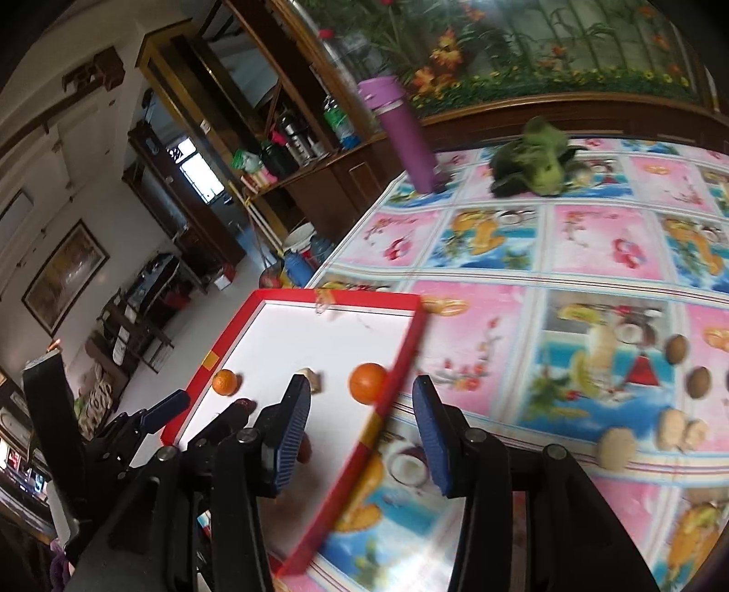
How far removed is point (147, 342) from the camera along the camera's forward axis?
2907 millimetres

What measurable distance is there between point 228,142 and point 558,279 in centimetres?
209.4

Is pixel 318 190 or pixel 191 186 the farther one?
pixel 191 186

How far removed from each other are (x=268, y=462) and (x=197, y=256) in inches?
170.79

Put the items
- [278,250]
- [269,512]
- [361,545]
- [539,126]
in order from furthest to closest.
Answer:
[278,250] → [539,126] → [269,512] → [361,545]

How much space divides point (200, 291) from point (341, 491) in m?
3.772

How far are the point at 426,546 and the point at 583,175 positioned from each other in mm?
459

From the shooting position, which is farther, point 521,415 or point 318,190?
point 318,190

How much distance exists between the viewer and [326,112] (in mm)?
1185

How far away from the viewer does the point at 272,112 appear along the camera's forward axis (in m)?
1.579

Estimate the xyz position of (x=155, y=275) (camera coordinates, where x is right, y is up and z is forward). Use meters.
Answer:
(-2.591, 0.290, 2.791)

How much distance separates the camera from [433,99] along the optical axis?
0.992 metres

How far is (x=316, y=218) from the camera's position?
5.514 ft

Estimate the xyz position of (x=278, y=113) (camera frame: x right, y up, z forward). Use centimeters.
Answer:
(-58.7, 127.8, 160.0)

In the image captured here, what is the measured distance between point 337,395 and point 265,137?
6.819ft

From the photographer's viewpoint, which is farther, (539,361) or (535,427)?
(539,361)

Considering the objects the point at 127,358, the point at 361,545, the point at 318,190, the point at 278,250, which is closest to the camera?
the point at 361,545

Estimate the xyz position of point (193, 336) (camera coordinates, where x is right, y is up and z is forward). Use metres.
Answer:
(-1.772, -0.398, 2.512)

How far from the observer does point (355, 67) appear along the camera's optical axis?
1.035 meters

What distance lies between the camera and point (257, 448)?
71mm

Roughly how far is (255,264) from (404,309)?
3.015 metres

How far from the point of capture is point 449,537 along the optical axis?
11.6 cm

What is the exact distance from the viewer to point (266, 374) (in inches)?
11.43
